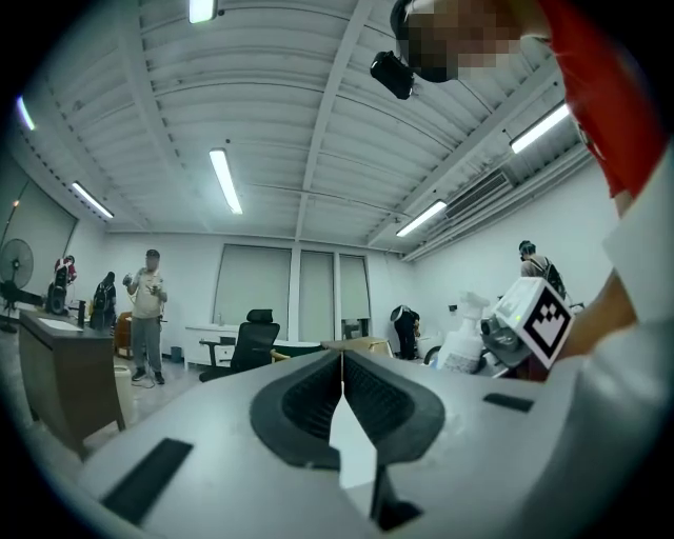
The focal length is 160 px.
> Can you tell if the surface at <216, 194> is closer to the camera than the black office chair at <250, 340>?
no
> Please report the distance between the lens and the surface at <343, 310>. A rough figure will do. Say it as you would aloud.
three hundred forty-seven centimetres
> What's the depth of the surface at <241, 231> in this frame? A rough figure will do. Say it as you would aloud.
three hundred seven centimetres
